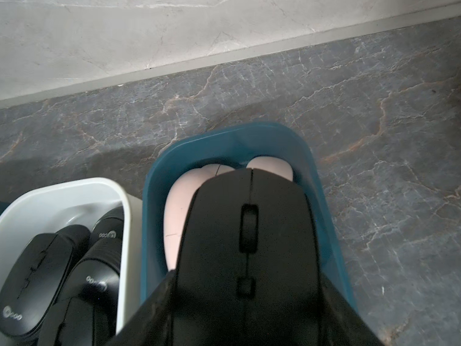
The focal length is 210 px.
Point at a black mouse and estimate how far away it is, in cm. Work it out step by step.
Position in the image: (50, 256)
Edges: (14, 263), (60, 289)
Size in the image = sqrt((60 - 14)^2 + (289 - 263)^2) = 53 px
Physical size: about 5.5 cm
Distance from the camera = focal length * physical size / size in the image = 210 * 5.5 / 53 = 21.8 cm
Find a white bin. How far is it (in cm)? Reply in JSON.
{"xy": [60, 205], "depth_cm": 24.3}
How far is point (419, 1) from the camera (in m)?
0.289
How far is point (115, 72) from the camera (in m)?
0.354
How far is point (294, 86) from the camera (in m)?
0.285
